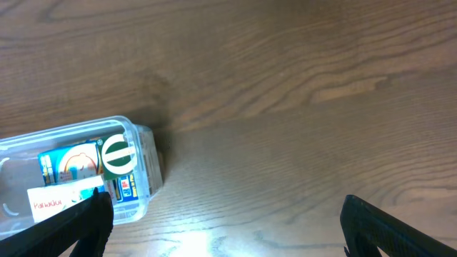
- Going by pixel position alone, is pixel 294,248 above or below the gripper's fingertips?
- below
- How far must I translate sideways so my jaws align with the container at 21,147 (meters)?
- left by 0.340 meters
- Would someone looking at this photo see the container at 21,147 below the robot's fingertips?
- no
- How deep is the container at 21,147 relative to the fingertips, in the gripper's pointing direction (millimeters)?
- roughly 257 millimeters
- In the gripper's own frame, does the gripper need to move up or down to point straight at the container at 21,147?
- down
